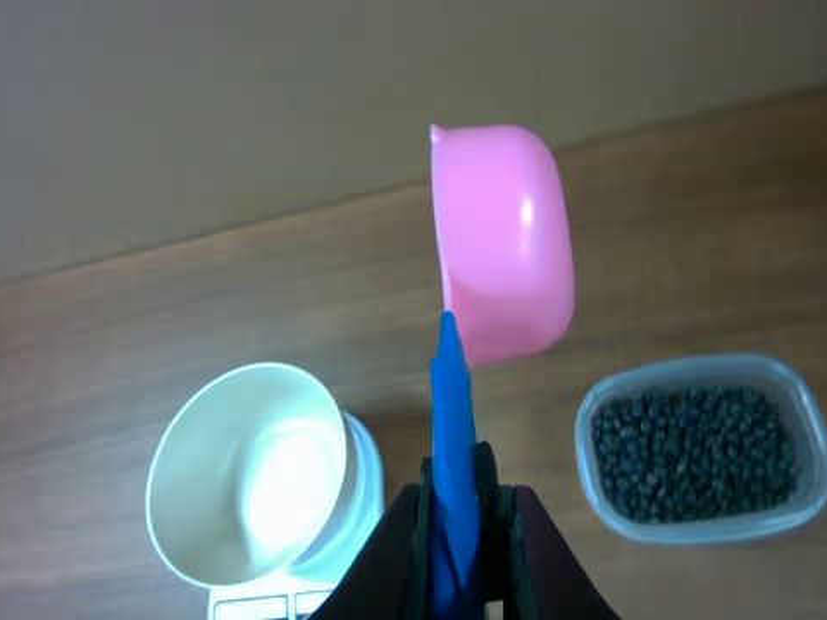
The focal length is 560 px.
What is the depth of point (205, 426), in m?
0.47
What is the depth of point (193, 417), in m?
0.46
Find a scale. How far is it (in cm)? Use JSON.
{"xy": [286, 595], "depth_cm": 44.7}
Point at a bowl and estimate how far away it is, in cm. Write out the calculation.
Pixel: (757, 371)
Endpoints: (690, 359), (720, 541)
Apparent size = √((720 − 690)² + (541 − 359)²) = 184 px
True size ≈ 12.1 cm
Depth = focal length × true size / apparent size = 560 × 12.1 / 184 = 36.8 cm
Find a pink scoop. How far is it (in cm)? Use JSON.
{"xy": [500, 216], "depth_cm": 13.7}
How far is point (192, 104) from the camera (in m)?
0.52
